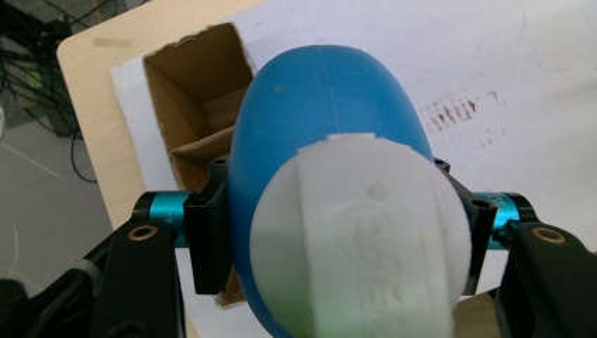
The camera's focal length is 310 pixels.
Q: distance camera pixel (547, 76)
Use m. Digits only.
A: 0.415
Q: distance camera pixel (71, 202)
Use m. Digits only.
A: 1.093
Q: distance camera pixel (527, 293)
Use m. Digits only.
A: 0.063
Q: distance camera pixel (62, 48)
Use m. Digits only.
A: 0.490
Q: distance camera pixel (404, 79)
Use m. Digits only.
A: 0.430
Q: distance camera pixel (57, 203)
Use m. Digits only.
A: 1.097
